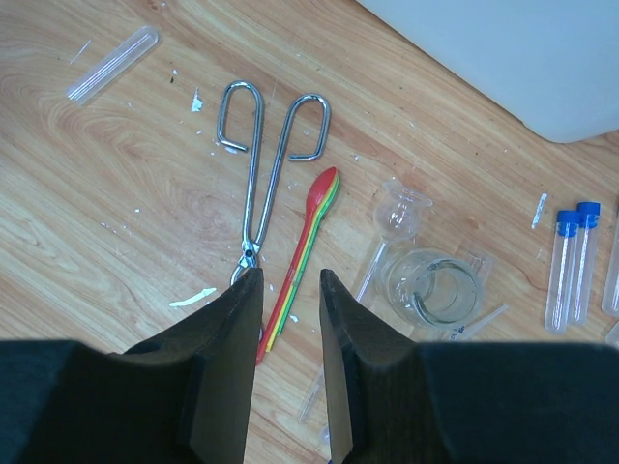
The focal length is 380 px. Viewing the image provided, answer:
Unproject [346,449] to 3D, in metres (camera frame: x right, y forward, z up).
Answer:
(0.008, 0.072, -0.042)

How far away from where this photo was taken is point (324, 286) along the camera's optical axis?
12.3cm

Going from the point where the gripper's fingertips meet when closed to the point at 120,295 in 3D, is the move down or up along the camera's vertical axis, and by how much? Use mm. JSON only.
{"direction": "down", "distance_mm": 27}

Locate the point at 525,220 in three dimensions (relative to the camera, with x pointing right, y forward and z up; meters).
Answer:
(0.154, 0.262, 0.006)

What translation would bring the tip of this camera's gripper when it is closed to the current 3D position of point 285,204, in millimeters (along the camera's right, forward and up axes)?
(-8, 115, 37)

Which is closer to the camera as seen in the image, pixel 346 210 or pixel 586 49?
pixel 586 49

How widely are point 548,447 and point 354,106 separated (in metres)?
0.260

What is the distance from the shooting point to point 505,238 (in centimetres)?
26.1

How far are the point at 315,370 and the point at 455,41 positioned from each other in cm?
23.2

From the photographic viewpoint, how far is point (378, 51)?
0.267 meters

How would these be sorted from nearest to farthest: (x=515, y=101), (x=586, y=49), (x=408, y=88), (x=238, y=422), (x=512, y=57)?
(x=238, y=422) → (x=586, y=49) → (x=512, y=57) → (x=515, y=101) → (x=408, y=88)

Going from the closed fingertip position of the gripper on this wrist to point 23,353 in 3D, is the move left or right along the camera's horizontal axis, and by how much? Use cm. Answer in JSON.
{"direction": "left", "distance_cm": 1.9}

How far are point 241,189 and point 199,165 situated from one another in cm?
3.4

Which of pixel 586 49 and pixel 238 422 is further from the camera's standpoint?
pixel 586 49

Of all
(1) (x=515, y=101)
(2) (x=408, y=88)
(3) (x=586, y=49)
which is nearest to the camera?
(3) (x=586, y=49)

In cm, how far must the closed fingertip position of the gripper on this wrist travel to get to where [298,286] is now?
11.4

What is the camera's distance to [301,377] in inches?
10.19

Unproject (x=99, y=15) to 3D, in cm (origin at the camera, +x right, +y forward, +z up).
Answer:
(-15.1, 27.0, 15.5)

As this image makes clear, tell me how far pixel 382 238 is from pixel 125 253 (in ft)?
0.591

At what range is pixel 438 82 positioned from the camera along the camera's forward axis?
0.266m

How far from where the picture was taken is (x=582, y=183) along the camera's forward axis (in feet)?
0.861

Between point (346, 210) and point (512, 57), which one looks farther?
point (346, 210)

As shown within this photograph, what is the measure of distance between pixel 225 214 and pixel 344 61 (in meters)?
0.138

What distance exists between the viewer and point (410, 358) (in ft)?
0.113

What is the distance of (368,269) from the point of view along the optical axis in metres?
0.261

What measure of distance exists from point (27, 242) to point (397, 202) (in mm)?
260

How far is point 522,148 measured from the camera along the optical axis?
26.4 centimetres
